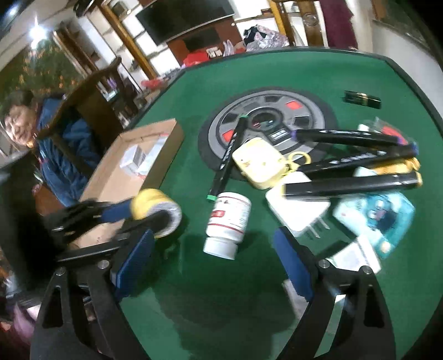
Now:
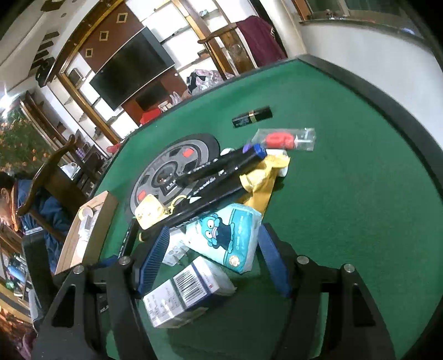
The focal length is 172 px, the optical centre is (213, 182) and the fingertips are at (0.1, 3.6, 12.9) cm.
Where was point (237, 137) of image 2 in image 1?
[349, 112]
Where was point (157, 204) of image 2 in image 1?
[276, 155]
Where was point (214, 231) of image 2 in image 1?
[380, 213]
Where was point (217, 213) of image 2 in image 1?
[388, 197]
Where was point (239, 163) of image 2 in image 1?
[400, 152]
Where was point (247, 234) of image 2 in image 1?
[405, 227]
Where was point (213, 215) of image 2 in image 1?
[383, 197]
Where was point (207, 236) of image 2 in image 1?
[369, 215]
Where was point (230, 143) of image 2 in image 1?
[344, 114]
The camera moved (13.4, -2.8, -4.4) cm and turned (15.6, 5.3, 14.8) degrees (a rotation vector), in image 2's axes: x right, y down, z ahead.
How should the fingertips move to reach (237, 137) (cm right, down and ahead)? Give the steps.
In image 1: (349, 112)
Lens distortion: too large to triangulate
Depth ≈ 28.6 cm
Right of the camera ≈ 4.1 cm
Down from the camera ≈ -7.8 cm
Offset = (right, down, depth) - fingertips = (4.1, -7.8, 28.6) - (0.1, 3.6, 12.9) = (4.0, -11.4, 15.7) cm
Would closing now pinch that exact spot? no
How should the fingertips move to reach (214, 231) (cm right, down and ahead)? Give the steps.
In image 1: (380, 213)
Lens distortion: too large to triangulate
Depth ≈ 14.8 cm
Right of the camera = (x - centre x) · depth / focal length = (214 - 213) · 14.8 / 172 = 0.1 cm
Down from the camera = (y - centre y) · depth / focal length = (231 - 182) · 14.8 / 172 = 4.2 cm
Offset = (right, down, depth) - fingertips = (0.1, 4.2, 14.8) - (0.1, 3.6, 12.9) = (0.0, 0.6, 1.9) cm
Would closing now pinch that exact spot? no
